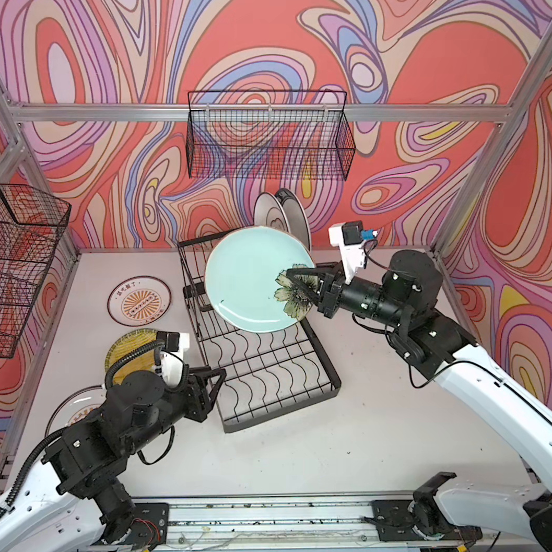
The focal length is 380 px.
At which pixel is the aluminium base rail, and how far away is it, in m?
(301, 539), 0.744 m
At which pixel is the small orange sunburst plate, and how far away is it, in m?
(136, 301), 1.098 m
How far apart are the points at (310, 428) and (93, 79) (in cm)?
93.8
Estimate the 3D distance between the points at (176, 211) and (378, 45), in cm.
66.2
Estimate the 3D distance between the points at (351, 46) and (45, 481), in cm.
97.8
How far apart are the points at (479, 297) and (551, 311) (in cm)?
25.5
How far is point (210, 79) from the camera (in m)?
0.881
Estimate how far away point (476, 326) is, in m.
1.095
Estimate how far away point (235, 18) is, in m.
0.790
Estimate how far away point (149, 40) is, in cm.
82.2
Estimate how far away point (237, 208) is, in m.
1.166
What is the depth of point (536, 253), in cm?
85.7
